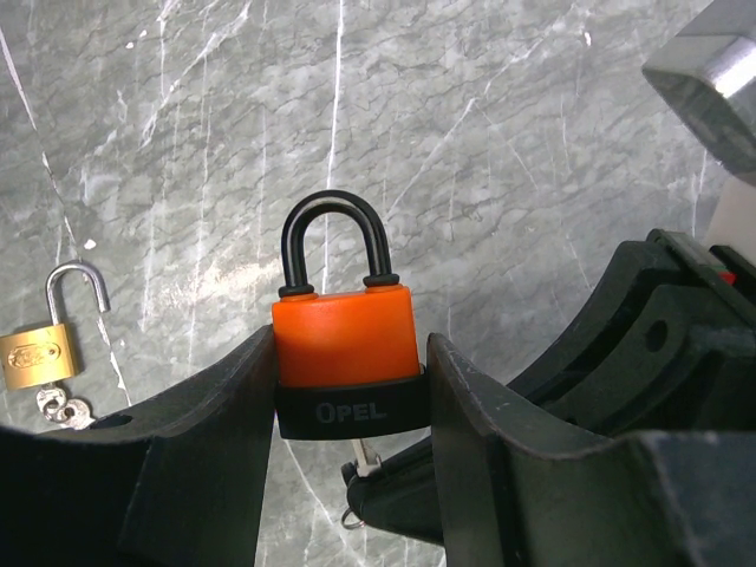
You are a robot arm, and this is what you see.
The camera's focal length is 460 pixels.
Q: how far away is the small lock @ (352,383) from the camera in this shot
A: The depth is 13.3 cm.
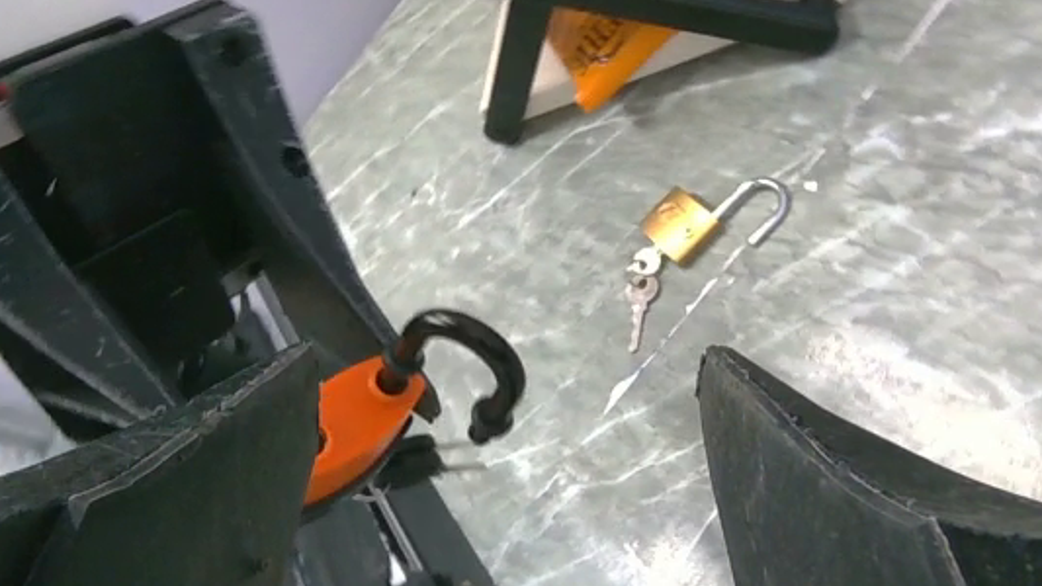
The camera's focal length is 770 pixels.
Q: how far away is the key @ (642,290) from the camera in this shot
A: The depth is 41.3 cm.
